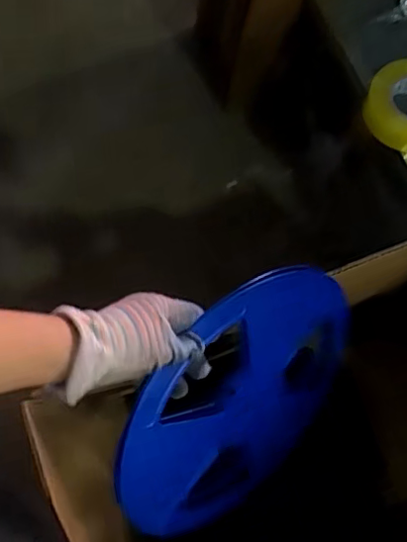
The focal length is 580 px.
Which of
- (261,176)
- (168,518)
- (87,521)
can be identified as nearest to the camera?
(168,518)

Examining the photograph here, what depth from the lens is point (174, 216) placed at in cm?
137.1

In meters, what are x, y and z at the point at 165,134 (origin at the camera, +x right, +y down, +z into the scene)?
(-0.100, -0.364, 1.529)

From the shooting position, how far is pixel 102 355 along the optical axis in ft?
1.41

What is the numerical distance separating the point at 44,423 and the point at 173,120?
0.98 metres

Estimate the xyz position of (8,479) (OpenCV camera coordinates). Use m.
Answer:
(-0.164, 0.176, 0.502)

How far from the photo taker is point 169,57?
142.4cm

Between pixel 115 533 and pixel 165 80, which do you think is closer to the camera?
pixel 115 533

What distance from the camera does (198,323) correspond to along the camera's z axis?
0.52 m

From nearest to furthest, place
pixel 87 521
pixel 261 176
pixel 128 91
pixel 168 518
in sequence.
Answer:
pixel 168 518 → pixel 87 521 → pixel 261 176 → pixel 128 91

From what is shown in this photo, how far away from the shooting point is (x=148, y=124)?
4.978 ft

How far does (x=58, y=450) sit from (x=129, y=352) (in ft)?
1.14

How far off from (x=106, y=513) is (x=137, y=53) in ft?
3.52

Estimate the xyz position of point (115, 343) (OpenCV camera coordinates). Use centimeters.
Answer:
(-6.6, 5.4, 43.8)

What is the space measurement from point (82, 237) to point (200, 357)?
34.52 inches

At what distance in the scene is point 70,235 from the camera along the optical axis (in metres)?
1.34

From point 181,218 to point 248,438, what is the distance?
0.79m

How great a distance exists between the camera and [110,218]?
1.34 meters

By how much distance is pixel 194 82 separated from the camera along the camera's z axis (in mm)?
1449

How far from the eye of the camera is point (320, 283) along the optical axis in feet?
1.93

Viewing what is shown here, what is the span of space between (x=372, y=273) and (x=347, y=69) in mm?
694

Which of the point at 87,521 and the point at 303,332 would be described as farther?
the point at 87,521

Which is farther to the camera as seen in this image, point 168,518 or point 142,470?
point 168,518
